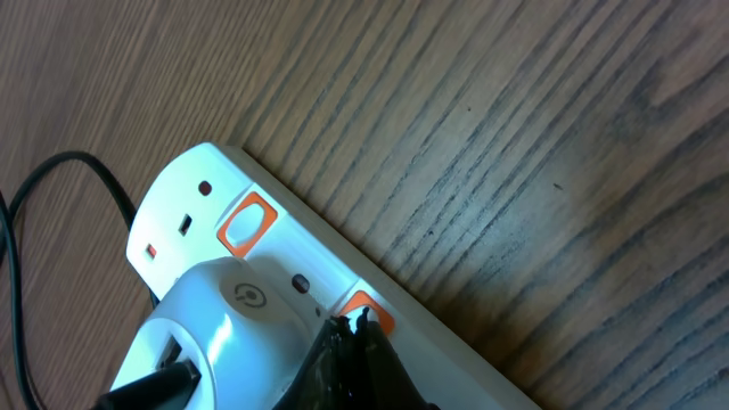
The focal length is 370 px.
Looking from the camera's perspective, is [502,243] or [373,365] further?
[502,243]

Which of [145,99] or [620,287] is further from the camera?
[145,99]

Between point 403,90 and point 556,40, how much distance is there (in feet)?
0.163

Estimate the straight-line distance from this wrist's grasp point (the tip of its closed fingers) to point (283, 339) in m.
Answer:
0.020

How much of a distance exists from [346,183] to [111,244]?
0.153m

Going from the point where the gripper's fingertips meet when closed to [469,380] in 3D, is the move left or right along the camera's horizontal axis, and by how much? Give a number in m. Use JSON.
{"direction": "right", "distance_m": 0.030}

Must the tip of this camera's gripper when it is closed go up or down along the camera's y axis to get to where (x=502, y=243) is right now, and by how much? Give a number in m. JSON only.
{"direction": "up", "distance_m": 0.022}

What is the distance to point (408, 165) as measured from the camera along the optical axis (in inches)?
5.17

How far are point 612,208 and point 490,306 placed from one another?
4.6cm

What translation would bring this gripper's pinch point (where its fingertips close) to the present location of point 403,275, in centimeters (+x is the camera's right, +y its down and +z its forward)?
(1.5, -0.9, 3.7)

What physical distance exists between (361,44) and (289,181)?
61 mm

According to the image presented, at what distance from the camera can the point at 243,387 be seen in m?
0.089

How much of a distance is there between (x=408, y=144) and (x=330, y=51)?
0.165 ft

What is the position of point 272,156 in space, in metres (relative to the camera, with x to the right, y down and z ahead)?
(-0.038, -0.020, 0.158)

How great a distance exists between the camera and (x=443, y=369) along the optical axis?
4.11 inches

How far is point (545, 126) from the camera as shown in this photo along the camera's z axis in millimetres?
112

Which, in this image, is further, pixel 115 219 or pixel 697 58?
pixel 115 219

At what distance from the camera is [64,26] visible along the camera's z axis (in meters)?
0.231

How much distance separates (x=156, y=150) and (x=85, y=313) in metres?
0.112

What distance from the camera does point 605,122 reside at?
105 millimetres

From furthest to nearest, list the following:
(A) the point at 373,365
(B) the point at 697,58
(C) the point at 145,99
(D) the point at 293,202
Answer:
1. (C) the point at 145,99
2. (D) the point at 293,202
3. (B) the point at 697,58
4. (A) the point at 373,365

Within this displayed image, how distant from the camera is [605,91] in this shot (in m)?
0.106

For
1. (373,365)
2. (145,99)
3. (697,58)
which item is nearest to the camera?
(373,365)

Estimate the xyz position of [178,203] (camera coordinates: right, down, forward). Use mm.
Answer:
(-72, 0, 146)

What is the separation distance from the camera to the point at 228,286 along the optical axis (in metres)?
0.100

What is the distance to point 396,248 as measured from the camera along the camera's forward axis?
13.3 centimetres

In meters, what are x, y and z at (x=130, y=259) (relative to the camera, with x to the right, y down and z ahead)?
(-0.100, 0.024, 0.158)
